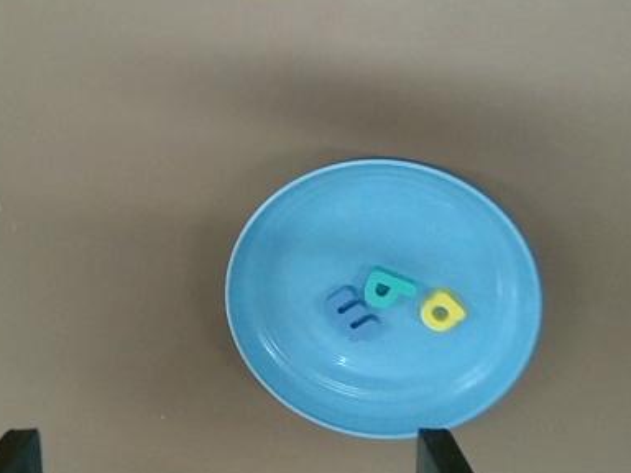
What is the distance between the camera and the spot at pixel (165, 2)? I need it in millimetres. 383 mm
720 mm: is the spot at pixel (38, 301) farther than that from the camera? No
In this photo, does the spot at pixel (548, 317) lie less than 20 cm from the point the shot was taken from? No
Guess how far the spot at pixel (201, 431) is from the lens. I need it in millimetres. 499 mm
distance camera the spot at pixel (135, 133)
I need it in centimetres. 41.7 cm
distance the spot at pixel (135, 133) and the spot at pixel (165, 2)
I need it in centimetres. 8.8 cm
